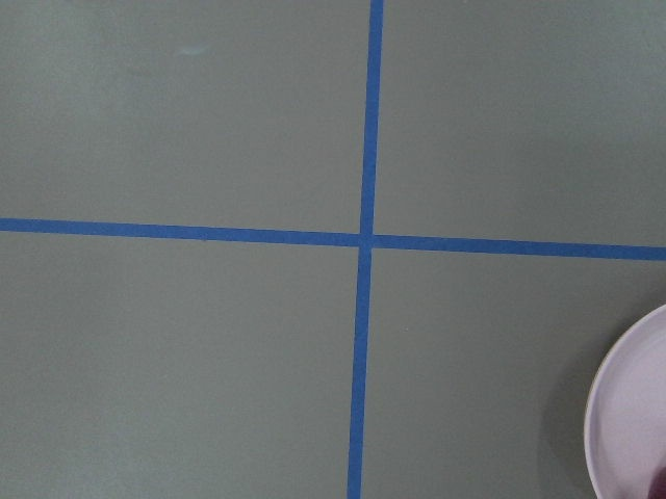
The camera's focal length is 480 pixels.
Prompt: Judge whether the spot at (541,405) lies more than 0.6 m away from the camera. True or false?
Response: false

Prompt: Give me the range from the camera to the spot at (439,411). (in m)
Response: Depth: 0.354 m.

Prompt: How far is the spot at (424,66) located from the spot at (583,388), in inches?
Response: Straight line: 10.5 in.

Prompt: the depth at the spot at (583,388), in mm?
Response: Around 350 mm.

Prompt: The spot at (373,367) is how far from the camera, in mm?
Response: 358 mm or so.

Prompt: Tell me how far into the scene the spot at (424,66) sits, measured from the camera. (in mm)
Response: Roughly 365 mm from the viewpoint.

